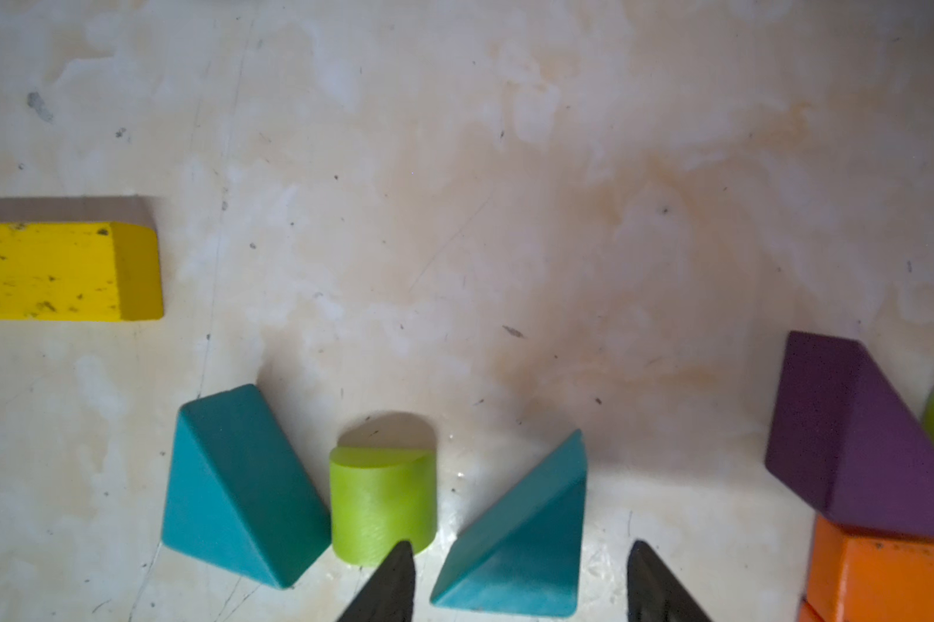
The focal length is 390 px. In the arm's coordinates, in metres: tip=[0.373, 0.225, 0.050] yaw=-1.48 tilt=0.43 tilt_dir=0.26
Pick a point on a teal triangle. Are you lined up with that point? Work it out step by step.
Teal triangle: pixel (526, 564)
Spot straight below the gripper: (519, 547)
Error right in the image ≈ 0.002 m
Error up in the image ≈ -0.004 m
Image right, in the arm's axes = (cos(yaw), sin(yaw)) = (cos(-1.48), sin(-1.48)) = (0.091, -0.996)
Image up, in the arm's axes = (-sin(yaw), cos(yaw)) = (0.996, 0.091)
Move = error right × image right + error up × image up = 0.002 × (0.091, -0.996) + (-0.004) × (0.996, 0.091) = (-0.004, -0.002) m
New position = tip + move = (0.373, 0.225) + (-0.004, -0.002) = (0.369, 0.223) m
Length of the move = √((-0.004)² + (-0.002)²) = 0.004 m
Lined up (within 0.02 m)? 0.004 < 0.02, so yes
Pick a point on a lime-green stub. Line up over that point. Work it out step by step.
Lime-green stub: pixel (382, 504)
Spot straight below the gripper: (519, 547)
Error right in the image ≈ -0.044 m
Error up in the image ≈ 0.004 m
Image right, in the arm's axes = (cos(yaw), sin(yaw)) = (cos(-1.48), sin(-1.48)) = (0.091, -0.996)
Image up, in the arm's axes = (-sin(yaw), cos(yaw)) = (0.996, 0.091)
Move = error right × image right + error up × image up = -0.044 × (0.091, -0.996) + 0.004 × (0.996, 0.091) = (0.000, 0.044) m
New position = tip + move = (0.373, 0.225) + (0.000, 0.044) = (0.373, 0.269) m
Length of the move = √(0.000² + 0.044²) = 0.044 m
Lined up before moving (within 0.02 m)? 0.044 ≥ 0.02, so no
